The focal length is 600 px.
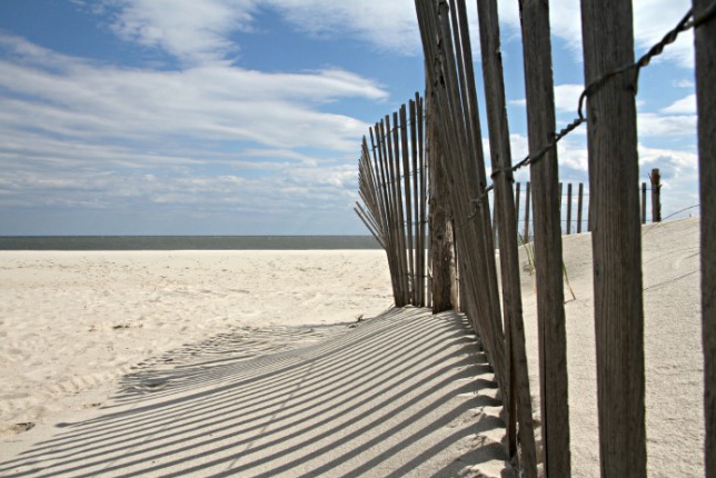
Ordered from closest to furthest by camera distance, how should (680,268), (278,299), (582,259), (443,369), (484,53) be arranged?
(484,53)
(443,369)
(680,268)
(582,259)
(278,299)

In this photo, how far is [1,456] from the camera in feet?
9.23

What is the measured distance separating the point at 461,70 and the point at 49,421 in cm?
308

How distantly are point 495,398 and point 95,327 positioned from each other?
5.36m

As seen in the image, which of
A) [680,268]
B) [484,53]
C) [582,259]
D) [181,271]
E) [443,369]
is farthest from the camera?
[181,271]

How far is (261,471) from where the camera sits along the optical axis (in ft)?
6.67

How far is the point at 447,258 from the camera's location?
4.08m

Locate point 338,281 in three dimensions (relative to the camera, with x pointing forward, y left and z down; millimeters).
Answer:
(10624, 347, 764)

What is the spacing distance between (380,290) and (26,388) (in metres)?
5.59

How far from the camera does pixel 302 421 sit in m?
2.39

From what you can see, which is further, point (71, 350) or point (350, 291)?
point (350, 291)

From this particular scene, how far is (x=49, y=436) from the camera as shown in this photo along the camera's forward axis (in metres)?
3.09

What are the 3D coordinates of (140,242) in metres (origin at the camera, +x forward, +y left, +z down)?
(44.84, 16.36, 0.29)

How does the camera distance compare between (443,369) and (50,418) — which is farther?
(50,418)

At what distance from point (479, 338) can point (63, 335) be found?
188 inches

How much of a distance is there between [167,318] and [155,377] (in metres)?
2.63

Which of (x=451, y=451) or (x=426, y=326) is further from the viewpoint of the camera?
(x=426, y=326)

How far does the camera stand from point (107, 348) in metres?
5.44

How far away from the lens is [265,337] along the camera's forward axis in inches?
228

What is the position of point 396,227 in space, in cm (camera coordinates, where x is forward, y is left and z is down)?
(489, -32, -10)

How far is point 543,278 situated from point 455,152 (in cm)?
94

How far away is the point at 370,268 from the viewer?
12.8m

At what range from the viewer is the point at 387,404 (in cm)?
226
